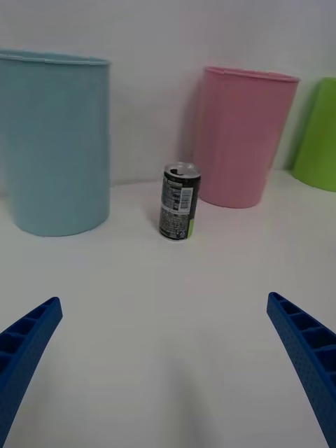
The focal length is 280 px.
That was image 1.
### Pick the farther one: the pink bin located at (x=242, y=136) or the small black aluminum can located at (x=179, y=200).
pink bin

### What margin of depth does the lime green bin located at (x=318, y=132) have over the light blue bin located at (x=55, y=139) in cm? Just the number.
27.2

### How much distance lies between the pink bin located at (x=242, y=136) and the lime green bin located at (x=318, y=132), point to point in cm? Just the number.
25.9

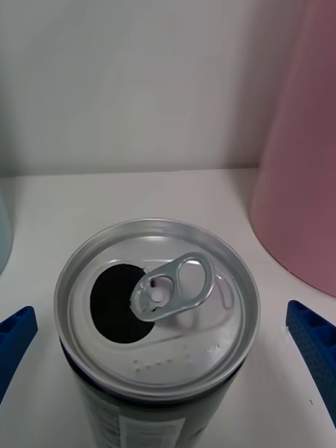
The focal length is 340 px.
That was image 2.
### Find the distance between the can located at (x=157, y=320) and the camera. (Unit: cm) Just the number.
8.2

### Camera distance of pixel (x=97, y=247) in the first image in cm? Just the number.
37.9

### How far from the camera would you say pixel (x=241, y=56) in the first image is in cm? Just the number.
51.0

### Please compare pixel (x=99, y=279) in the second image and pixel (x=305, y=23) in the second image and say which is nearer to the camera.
pixel (x=99, y=279) in the second image

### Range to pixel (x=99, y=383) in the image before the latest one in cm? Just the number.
21.7

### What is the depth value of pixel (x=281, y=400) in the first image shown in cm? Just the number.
21.7

